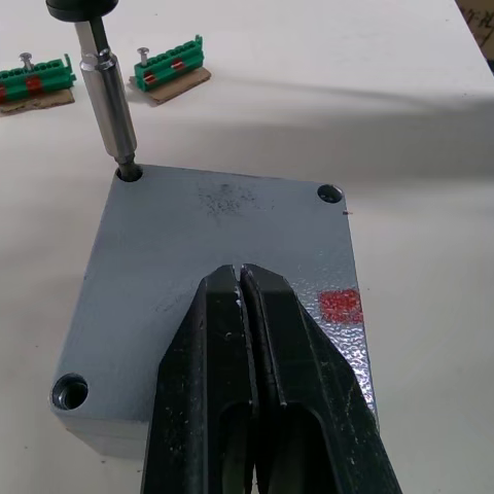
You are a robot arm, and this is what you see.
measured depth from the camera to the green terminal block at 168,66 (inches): 9
